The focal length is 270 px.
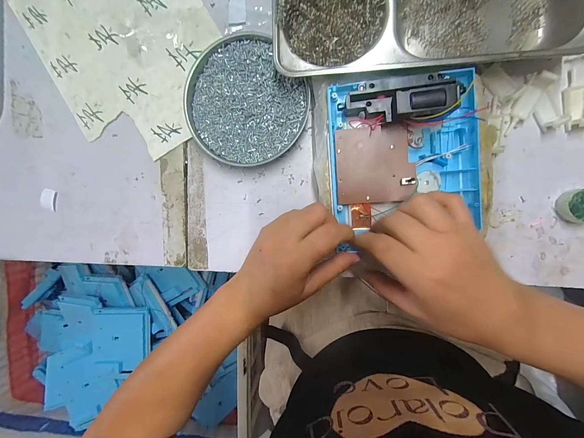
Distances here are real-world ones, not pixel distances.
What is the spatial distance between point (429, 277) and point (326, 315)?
229mm

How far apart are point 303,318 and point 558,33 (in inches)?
16.80

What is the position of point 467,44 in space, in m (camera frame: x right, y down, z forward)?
(0.177, -0.176, 0.268)

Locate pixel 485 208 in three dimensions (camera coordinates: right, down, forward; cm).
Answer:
(17.8, -1.0, 24.5)

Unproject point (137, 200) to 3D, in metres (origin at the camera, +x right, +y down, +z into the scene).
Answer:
(-0.194, -0.023, 0.334)

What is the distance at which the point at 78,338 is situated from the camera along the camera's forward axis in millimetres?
687

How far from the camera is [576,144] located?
270mm

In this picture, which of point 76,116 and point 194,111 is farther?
point 76,116

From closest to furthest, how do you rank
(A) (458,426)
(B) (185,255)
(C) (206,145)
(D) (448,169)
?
(A) (458,426) < (D) (448,169) < (C) (206,145) < (B) (185,255)

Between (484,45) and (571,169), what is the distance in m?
0.156

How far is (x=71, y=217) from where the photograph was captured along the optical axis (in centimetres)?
34.8

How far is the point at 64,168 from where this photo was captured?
348 millimetres

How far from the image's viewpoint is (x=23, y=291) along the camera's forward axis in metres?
0.847

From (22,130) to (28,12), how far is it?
14.6 centimetres

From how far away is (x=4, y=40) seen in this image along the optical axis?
34.8cm

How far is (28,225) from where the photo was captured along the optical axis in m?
0.356

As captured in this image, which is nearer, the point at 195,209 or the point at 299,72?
the point at 299,72

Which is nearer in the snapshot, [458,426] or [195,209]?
[458,426]

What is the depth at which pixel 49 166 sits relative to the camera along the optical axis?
1.145ft

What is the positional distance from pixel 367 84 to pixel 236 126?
0.487ft

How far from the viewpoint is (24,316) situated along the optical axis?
853mm

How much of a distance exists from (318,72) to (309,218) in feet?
0.474

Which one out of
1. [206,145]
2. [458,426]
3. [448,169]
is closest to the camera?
[458,426]
